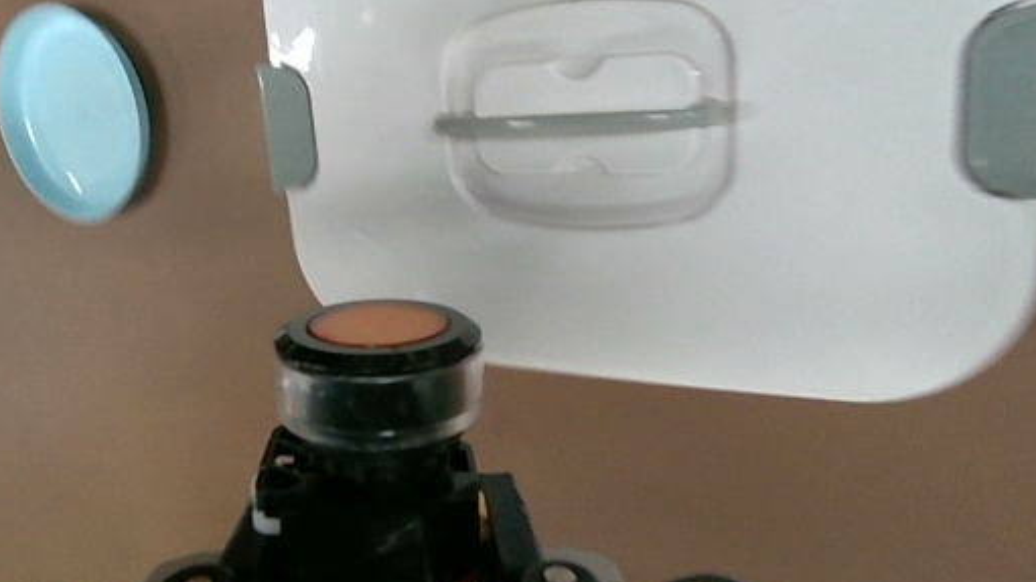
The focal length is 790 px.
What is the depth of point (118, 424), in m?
0.786
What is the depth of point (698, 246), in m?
0.327
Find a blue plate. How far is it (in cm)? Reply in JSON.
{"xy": [67, 90], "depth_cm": 69.2}
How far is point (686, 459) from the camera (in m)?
0.518
